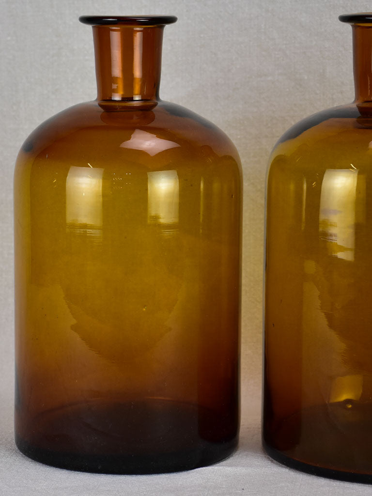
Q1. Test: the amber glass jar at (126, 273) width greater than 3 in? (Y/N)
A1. Y.

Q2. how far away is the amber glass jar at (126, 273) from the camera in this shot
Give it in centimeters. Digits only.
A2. 106.8

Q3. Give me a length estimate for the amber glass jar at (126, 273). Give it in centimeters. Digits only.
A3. 32.0

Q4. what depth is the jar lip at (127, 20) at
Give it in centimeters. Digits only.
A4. 107.5

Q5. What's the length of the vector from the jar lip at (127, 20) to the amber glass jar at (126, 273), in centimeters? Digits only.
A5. 17.9

